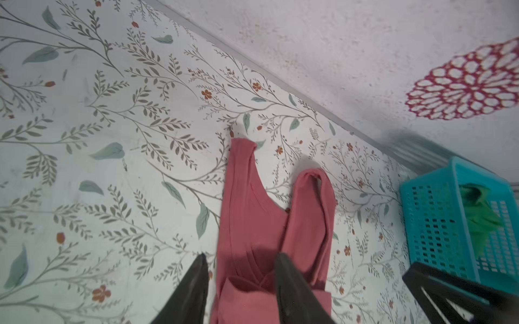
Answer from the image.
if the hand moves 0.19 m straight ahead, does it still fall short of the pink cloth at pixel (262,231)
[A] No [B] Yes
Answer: A
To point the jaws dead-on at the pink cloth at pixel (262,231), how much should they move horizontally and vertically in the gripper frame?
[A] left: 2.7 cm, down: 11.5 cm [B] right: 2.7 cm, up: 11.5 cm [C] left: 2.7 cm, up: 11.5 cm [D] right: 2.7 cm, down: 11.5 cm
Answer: D
